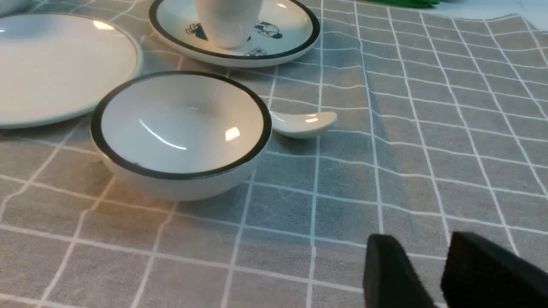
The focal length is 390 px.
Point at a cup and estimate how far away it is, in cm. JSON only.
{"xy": [229, 16], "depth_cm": 38.8}
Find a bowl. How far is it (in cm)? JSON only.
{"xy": [181, 122], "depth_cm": 29.1}
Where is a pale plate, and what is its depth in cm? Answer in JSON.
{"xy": [286, 31], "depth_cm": 46.2}
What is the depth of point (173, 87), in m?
0.29
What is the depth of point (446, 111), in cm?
39.4
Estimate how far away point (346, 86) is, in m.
0.41
